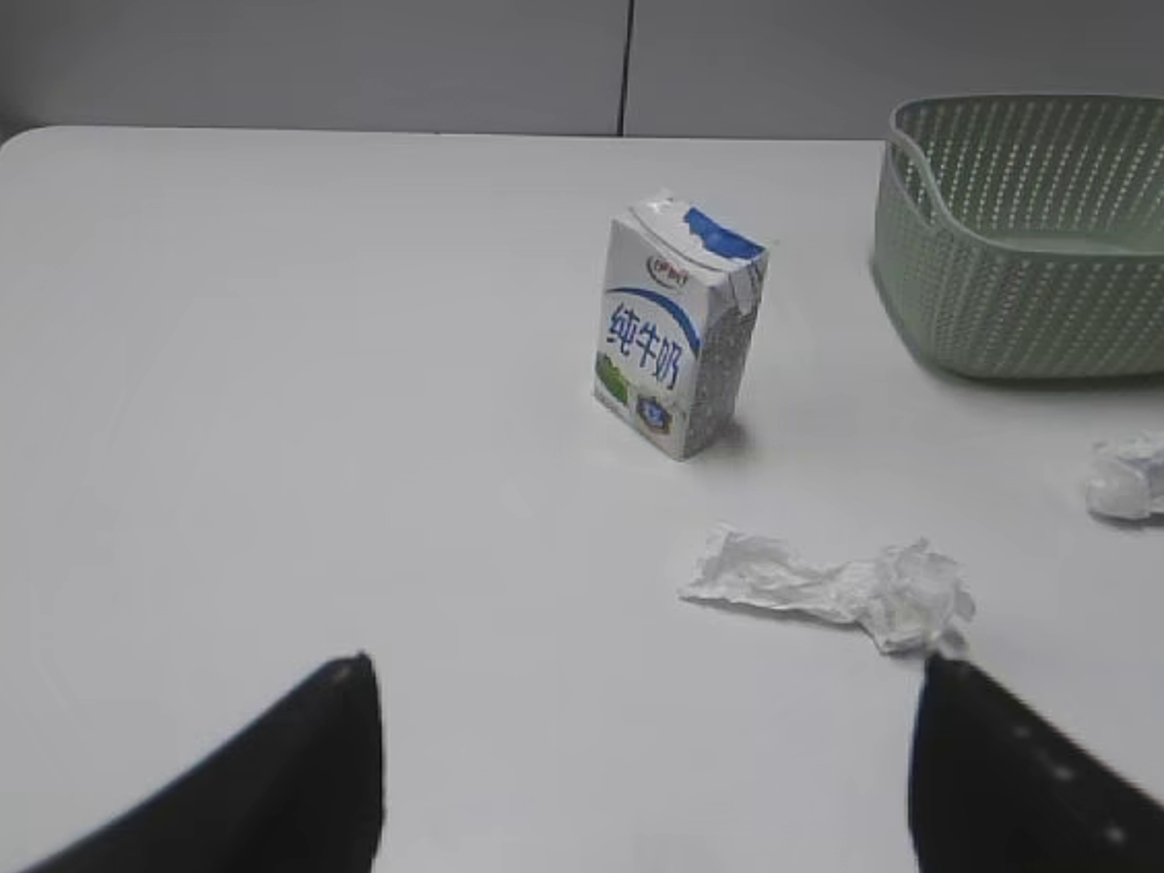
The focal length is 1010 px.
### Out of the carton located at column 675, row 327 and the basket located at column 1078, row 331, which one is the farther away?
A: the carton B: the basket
B

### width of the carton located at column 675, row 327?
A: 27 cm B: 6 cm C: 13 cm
B

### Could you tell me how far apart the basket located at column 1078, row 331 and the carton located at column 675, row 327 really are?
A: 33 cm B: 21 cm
B

